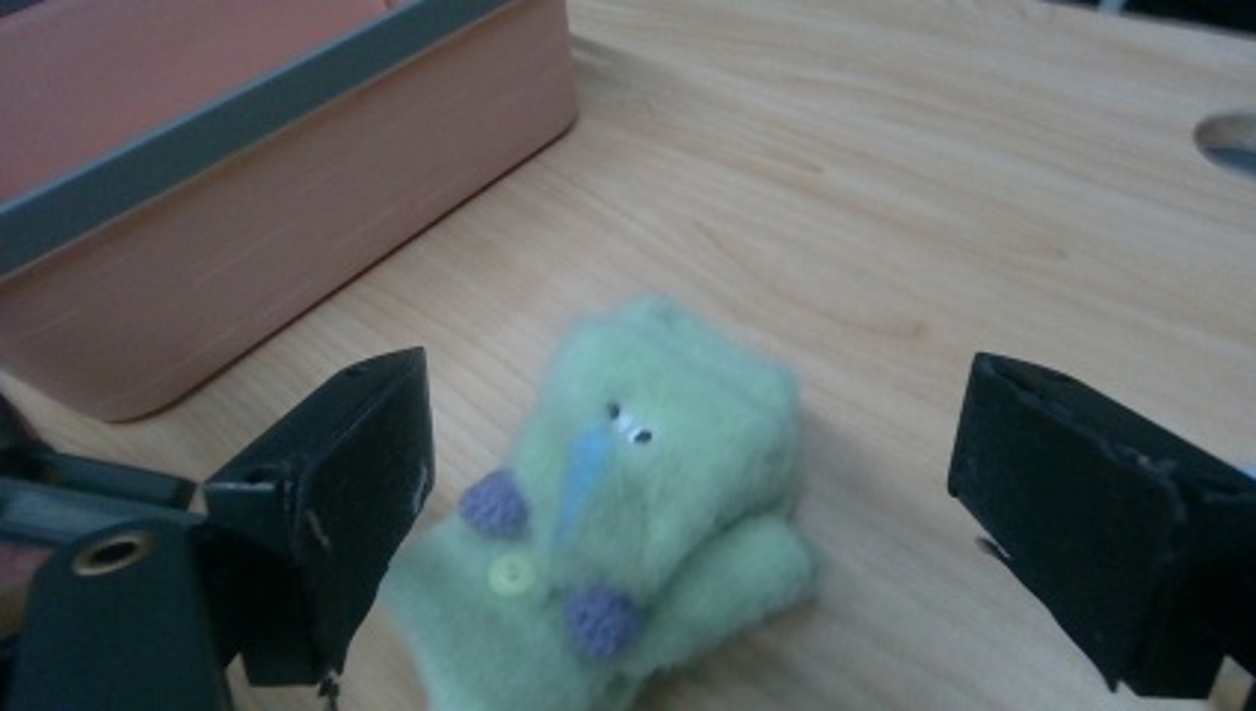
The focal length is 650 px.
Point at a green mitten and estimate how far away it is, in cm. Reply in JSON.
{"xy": [620, 549], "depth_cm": 14.0}
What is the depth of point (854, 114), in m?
0.30
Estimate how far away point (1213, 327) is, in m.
0.21
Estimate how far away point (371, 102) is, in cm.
22.6
